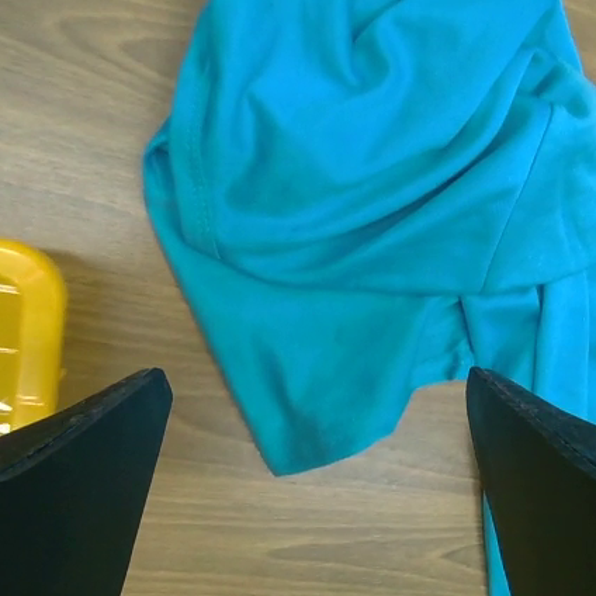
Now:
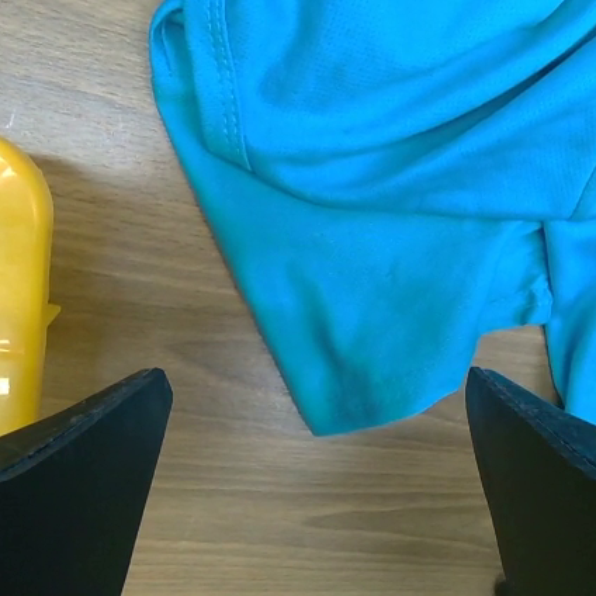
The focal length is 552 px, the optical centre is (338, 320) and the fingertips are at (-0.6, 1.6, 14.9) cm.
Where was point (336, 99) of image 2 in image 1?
[286, 205]
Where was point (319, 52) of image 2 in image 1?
[272, 172]
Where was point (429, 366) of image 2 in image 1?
[367, 414]
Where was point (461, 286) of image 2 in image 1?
[393, 348]
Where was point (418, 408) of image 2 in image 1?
[359, 449]
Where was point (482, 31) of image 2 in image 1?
[397, 155]
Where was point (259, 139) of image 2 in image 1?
[226, 235]
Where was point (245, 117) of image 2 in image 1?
[215, 219]
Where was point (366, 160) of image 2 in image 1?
[312, 251]
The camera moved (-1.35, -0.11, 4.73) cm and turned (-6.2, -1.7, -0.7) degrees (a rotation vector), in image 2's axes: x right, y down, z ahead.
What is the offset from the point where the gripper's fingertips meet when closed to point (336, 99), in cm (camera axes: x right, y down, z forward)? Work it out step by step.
Same point in image 1: (286, 205)
Lens distortion: small
With the camera's turn undone = (286, 205) rotated by (6.2, 1.7, 0.7) degrees = (303, 141)
Parallax in y = 141 - 99 = 42 px
Pixels from centre = 141 - 320 = -179 px
Depth = (focal length * move down - pixels from centre * move ahead) / parallax = (552 * (-0.11) - (-179) * 4.73) / 42 = (-60.72 - (-846.67)) / 42 = 785.95 / 42 = 18.7 cm
Right of the camera = (x - centre x) * depth / focal length = (336 - 338) * 18.7 / 552 = -0.1 cm
Down from the camera = (y - centre y) * depth / focal length = (99 - 320) * 18.7 / 552 = -7.5 cm
Offset = (right, down, depth) - fingertips = (-0.1, -7.5, 18.7) - (-0.6, 1.6, 14.9) = (0.5, -9.1, 3.8) cm
Is that point where the fingertips would close? no
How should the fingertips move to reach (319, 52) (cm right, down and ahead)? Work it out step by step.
Same point in image 1: (272, 172)
Lens distortion: small
With the camera's turn undone = (272, 172) rotated by (6.2, 1.7, 0.7) degrees = (289, 106)
Parallax in y = 106 - 52 = 54 px
Pixels from centre = 106 - 320 = -214 px
Depth = (focal length * move down - pixels from centre * move ahead) / parallax = (552 * (-0.11) - (-214) * 4.73) / 54 = (-60.72 - (-1012.22)) / 54 = 951.5 / 54 = 17.6 cm
Right of the camera = (x - centre x) * depth / focal length = (319 - 338) * 17.6 / 552 = -0.6 cm
Down from the camera = (y - centre y) * depth / focal length = (52 - 320) * 17.6 / 552 = -8.5 cm
Offset = (right, down, depth) - fingertips = (-0.6, -8.5, 17.6) - (-0.6, 1.6, 14.9) = (0.0, -10.1, 2.7) cm
Is that point where the fingertips would close? no
